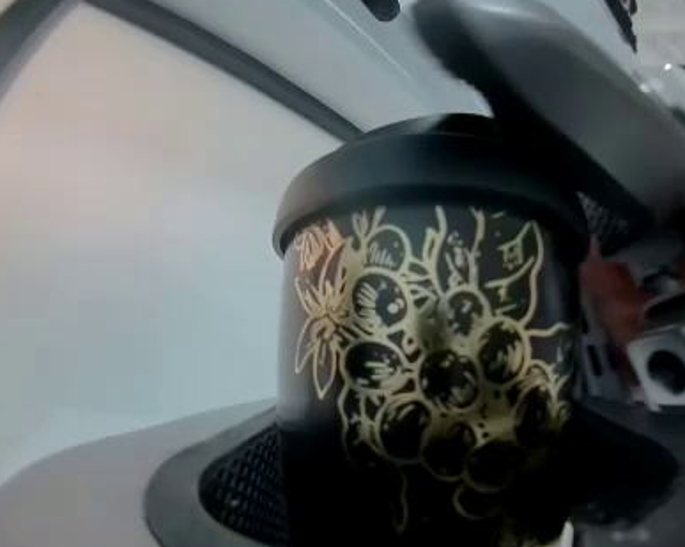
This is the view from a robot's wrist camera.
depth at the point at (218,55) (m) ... 0.884
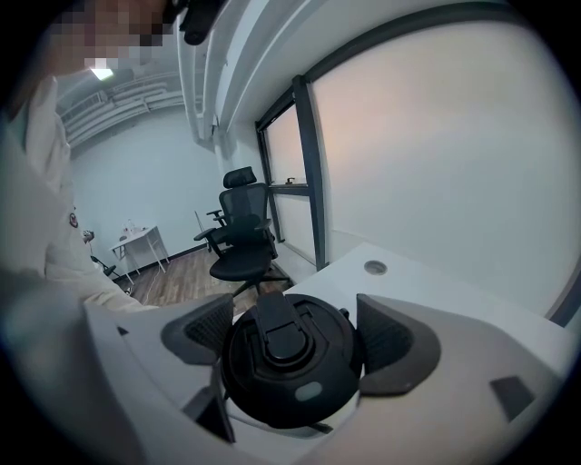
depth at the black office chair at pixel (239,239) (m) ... 1.495
